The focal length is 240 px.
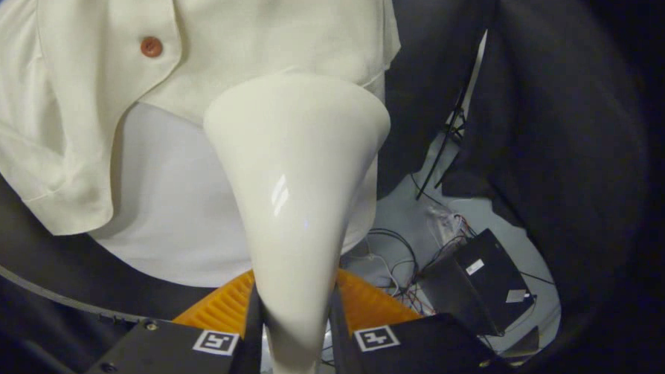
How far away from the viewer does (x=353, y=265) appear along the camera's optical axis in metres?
0.97

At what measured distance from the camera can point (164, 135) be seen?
16.6cm

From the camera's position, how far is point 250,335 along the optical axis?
76mm

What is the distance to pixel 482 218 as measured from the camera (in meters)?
1.03

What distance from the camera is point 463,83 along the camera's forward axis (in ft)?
2.24

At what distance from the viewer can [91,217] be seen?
148 mm

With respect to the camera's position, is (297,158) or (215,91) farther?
(215,91)

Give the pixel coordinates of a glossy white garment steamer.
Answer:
[292, 194]

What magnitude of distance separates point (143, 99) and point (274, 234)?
156mm

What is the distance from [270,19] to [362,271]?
3.288 feet

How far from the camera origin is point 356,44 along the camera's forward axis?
0.17 m

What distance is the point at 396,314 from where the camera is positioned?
9.2 cm

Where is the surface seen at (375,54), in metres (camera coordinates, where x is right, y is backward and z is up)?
(0.044, -0.191, 0.137)

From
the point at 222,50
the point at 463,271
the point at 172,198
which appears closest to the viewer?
the point at 222,50

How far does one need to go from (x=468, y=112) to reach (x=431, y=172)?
0.38 metres

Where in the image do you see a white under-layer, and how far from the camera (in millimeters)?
(166, 201), 199 millimeters

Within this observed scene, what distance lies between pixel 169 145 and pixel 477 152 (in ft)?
3.40

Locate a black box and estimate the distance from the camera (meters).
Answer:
(478, 279), 0.560 meters

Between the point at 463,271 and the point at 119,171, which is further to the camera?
the point at 463,271

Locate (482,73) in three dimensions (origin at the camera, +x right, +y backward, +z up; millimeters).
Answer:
(534, -631, 423)
